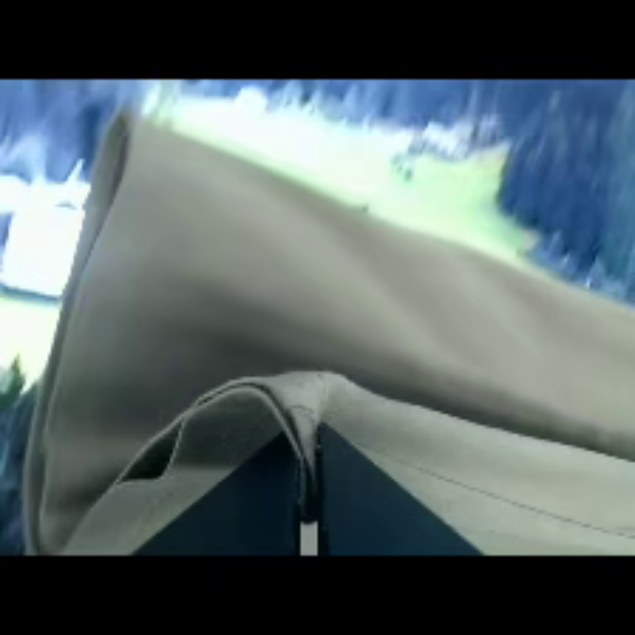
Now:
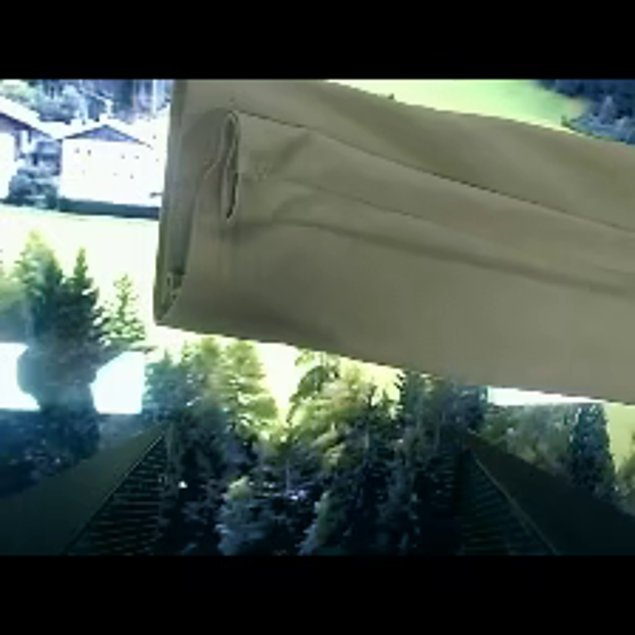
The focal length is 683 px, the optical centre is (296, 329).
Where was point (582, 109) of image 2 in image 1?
[542, 252]
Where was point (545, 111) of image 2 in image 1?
[510, 250]
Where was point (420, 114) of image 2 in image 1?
[395, 237]
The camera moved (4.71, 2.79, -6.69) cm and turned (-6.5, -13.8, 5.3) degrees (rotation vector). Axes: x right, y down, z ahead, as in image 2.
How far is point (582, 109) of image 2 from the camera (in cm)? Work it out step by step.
In image 1: (542, 252)
Lens distortion: small
With the camera's turn undone = (542, 252) rotated by (6.5, 13.8, -5.3) degrees = (745, 122)
Parallax in x = 745 − 582 = 163 px
Pixels from centre = 745 − 296 = 449 px
Depth = (focal length × move right − pixels from centre × move ahead) / parallax = (683 × 4.71 − 449 × (-6.69)) / 163 = (3216.93 − (-3003.81)) / 163 = 6220.74 / 163 = 38.2 cm
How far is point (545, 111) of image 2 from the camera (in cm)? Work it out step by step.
In image 1: (510, 250)
Lens distortion: small
With the camera's turn undone = (510, 250) rotated by (6.5, 13.8, -5.3) degrees = (704, 125)
Parallax in x = 704 − 545 = 159 px
Pixels from centre = 704 − 296 = 408 px
Depth = (focal length × move right − pixels from centre × move ahead) / parallax = (683 × 4.71 − 408 × (-6.69)) / 159 = (3216.93 − (-2729.52)) / 159 = 5946.45 / 159 = 37.4 cm
